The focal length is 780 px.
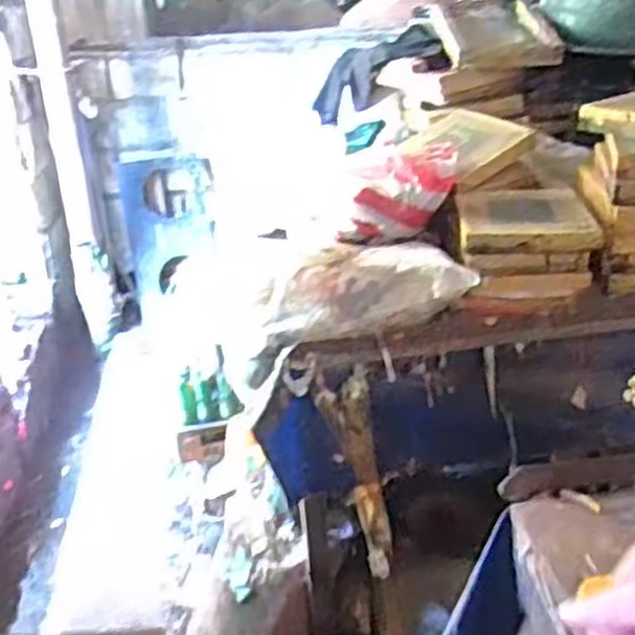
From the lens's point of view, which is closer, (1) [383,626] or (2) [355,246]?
(2) [355,246]

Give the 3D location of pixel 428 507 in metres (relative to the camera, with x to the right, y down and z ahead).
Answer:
(0.290, 0.499, 2.057)

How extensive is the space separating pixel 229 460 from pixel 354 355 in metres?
0.809

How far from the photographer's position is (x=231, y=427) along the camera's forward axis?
6.958 ft

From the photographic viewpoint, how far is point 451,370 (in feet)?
4.980

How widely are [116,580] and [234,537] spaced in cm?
54.9

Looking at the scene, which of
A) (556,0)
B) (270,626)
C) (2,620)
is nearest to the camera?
(270,626)

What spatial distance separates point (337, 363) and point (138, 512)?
1.241m

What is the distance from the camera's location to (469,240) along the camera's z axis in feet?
4.895

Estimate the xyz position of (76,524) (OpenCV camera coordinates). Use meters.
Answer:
(-0.767, 0.660, 2.457)

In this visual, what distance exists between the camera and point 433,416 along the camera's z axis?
5.060 feet

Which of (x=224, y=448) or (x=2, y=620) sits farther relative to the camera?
(x=2, y=620)

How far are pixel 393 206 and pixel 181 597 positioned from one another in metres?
1.263

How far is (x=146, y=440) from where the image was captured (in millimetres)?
2807

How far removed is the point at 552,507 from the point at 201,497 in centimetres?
135.3

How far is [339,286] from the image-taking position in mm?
1466

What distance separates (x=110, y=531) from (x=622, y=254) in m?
1.674

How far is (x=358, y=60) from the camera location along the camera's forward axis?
2.308 metres

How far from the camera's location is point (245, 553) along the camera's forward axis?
1837 millimetres

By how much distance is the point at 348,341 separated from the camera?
1.458m

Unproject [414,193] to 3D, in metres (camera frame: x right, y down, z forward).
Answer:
(0.195, -0.249, 1.572)

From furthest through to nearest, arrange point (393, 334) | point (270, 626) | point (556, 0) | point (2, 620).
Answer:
point (2, 620) → point (556, 0) → point (270, 626) → point (393, 334)

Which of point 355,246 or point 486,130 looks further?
point 486,130
